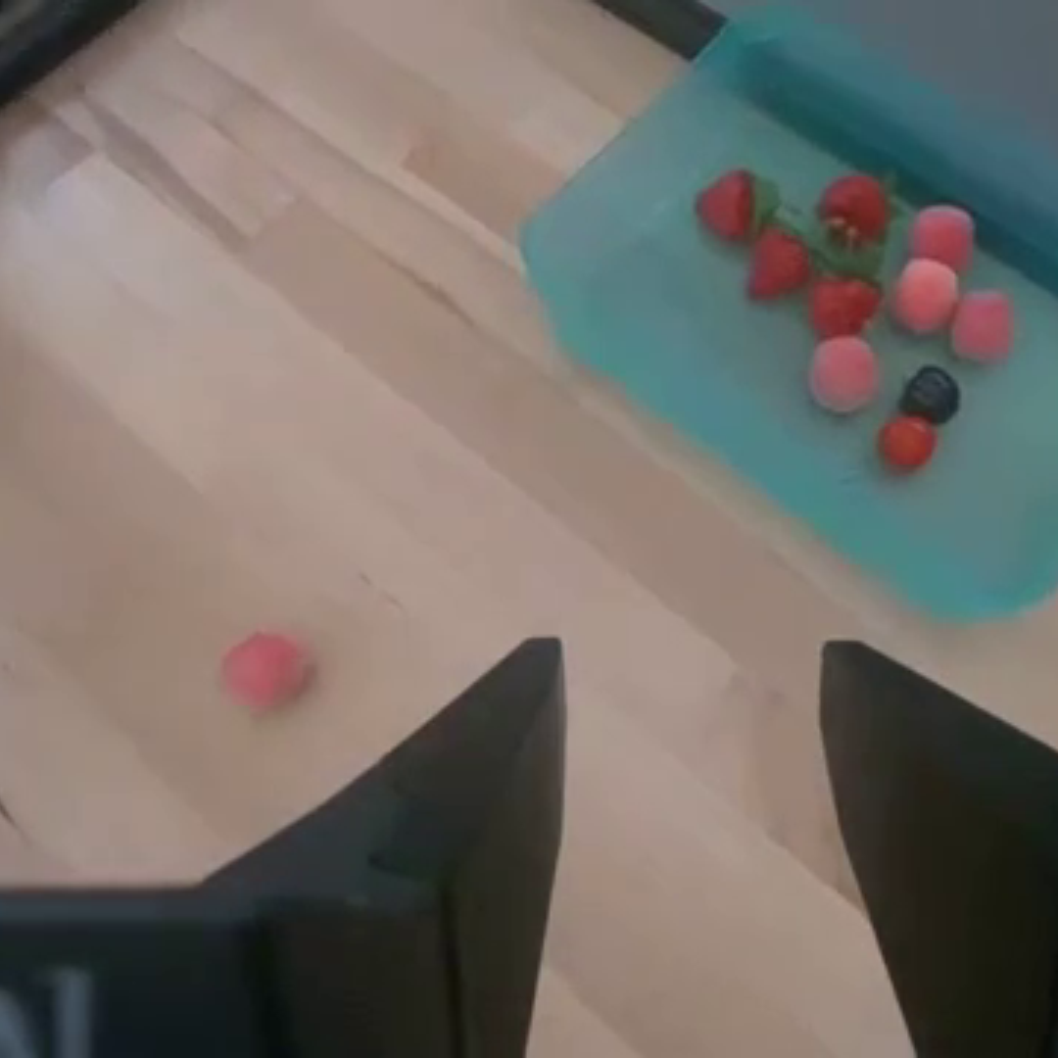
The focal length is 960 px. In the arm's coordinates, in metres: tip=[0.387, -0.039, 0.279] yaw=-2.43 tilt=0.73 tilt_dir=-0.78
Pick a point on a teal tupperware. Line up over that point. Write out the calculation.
Teal tupperware: at (792, 104)
Going straight down, the gripper lands at: (711, 841)
Gap right in the image ≈ 0.050 m
Gap up in the image ≈ 0.350 m
Image right, in the arm's axes = (cos(yaw), sin(yaw)) = (cos(-2.43), sin(-2.43)) = (-0.757, -0.653)
Image up, in the arm's axes = (-sin(yaw), cos(yaw)) = (0.653, -0.757)
Move = gap right * image right + gap up * image up = 0.050 * (-0.757, -0.653) + 0.350 * (0.653, -0.757) = (0.191, -0.298) m
Target = tip + move = (0.387, -0.039) + (0.191, -0.298) = (0.578, -0.337) m
Length of the move = sqrt(0.191^2 + (-0.298)^2) = 0.354 m
Lined up before the move (within 0.02 m)? 0.354 >= 0.02, so no
